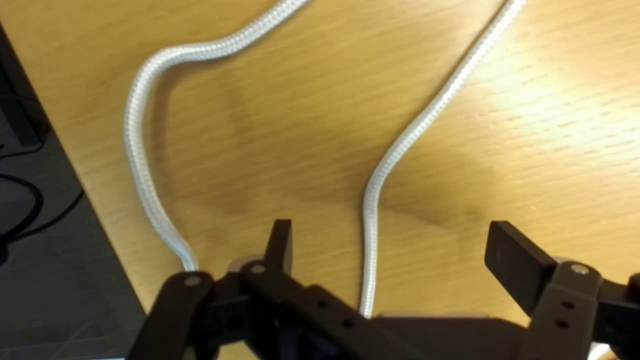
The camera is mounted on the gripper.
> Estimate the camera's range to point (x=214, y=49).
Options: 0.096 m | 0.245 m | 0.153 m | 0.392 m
0.153 m
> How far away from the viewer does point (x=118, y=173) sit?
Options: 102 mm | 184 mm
184 mm
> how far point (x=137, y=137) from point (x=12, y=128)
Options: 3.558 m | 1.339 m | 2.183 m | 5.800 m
1.339 m
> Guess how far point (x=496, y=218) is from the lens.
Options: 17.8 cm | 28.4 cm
17.8 cm
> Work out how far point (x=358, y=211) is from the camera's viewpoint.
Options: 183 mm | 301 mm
183 mm
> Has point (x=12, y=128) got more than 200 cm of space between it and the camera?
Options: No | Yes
No
